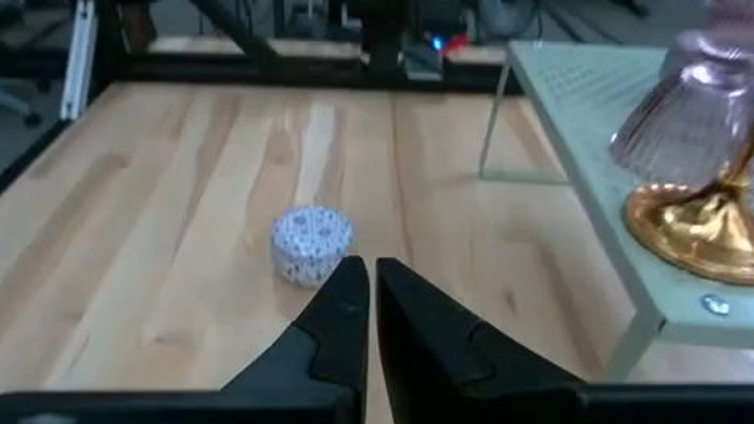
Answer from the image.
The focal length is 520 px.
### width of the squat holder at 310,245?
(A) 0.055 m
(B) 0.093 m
(A)

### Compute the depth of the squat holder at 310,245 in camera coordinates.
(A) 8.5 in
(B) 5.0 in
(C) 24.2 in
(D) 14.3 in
(D)

